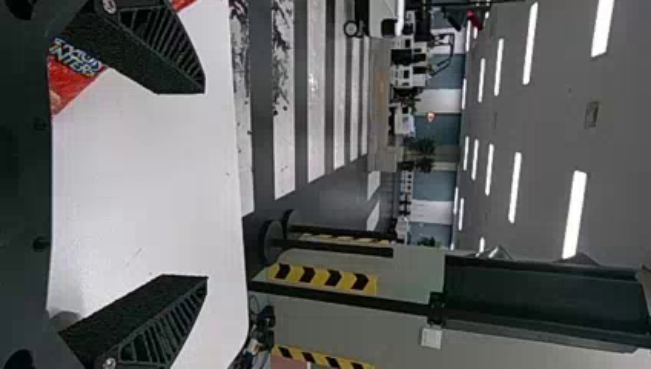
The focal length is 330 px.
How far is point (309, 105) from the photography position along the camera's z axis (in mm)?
3121

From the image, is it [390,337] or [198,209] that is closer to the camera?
[198,209]

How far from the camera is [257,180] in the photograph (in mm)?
2216

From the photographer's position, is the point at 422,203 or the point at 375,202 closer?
the point at 375,202

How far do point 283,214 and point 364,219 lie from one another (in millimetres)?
4165

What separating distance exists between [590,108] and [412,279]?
2.743 m

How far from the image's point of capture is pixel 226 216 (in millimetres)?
528

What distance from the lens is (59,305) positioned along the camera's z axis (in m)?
0.286

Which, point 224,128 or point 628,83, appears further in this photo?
point 628,83

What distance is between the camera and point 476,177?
965.5 centimetres

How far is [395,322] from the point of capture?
2.222m

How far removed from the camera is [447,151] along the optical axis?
505.92 inches

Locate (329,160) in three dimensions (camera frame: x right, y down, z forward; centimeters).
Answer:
(-1.6, -25.8, 386.4)

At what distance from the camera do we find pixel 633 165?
2658mm

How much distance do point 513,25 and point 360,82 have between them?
376.5 centimetres

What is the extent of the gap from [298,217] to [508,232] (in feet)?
15.305

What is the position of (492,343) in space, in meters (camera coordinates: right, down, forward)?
(1.007, 1.002, 2.065)

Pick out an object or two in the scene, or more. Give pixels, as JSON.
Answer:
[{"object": "bag", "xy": [69, 80]}]
